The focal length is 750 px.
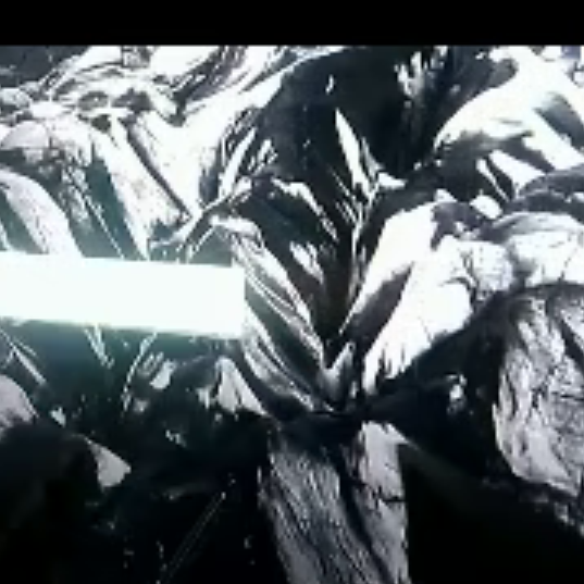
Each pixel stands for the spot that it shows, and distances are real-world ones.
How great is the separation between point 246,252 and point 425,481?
0.192 meters

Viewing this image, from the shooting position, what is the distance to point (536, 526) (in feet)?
0.409

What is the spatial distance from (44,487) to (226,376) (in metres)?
0.204

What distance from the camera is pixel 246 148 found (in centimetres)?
32.0

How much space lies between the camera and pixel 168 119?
12.76 inches

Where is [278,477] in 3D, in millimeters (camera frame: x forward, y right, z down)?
(339, -6, 85)

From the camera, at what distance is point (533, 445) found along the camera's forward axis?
0.319 m

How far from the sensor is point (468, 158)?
12.11 inches

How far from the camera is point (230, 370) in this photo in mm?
335

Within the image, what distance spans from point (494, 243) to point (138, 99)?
16.0 centimetres

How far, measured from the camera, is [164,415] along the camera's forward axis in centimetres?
34.3

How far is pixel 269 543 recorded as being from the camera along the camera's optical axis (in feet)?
1.131

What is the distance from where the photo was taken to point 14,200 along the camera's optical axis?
338 mm

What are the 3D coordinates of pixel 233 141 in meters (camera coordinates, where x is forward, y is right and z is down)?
(0.321, -0.025, -0.063)

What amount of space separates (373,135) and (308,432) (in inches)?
5.10

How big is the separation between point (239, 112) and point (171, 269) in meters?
0.073

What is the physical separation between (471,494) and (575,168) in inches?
7.84

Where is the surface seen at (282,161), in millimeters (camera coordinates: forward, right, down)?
(319, -4, -54)
